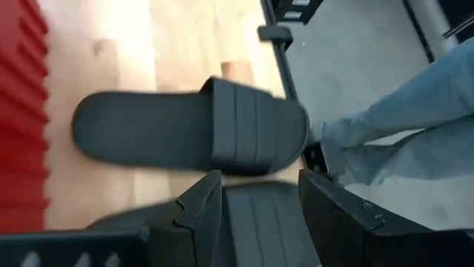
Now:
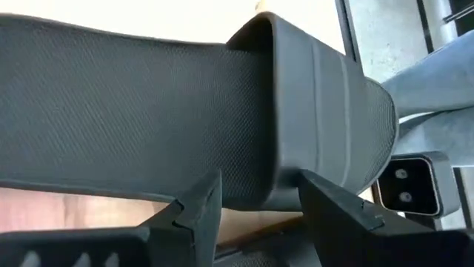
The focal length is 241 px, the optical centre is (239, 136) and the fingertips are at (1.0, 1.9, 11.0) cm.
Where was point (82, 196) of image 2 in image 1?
[133, 167]
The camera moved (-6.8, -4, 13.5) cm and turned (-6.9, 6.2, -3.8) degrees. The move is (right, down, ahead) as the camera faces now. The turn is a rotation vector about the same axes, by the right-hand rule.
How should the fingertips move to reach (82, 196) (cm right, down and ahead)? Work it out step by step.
Match in image 1: (133, 167)
Lens distortion: small
With the camera's turn undone = (133, 167) rotated by (6.9, -6.2, 3.8) degrees = (100, 130)
Disparity in y = 130 − 196 = -66 px
Pixels from centre = 130 − 136 = -6 px
Depth = (focal length × move down − pixels from centre × move ahead) ÷ disparity = (241 × (-4) − (-6) × 13.5) ÷ (-66) = (-964 − (-81)) ÷ (-66) = -883 ÷ (-66) = 13.4 cm
Right of the camera = (x − centre x) × depth ÷ focal length = (82 − 239) × 13.4 ÷ 241 = -8.7 cm
Down from the camera = (y − centre y) × depth ÷ focal length = (196 − 136) × 13.4 ÷ 241 = 3.3 cm
Offset = (right, down, depth) − fingertips = (-8.7, 3.3, 13.4) − (1.0, 1.9, 11.0) = (-9.7, 1.4, 2.4) cm
Between the fingers? no
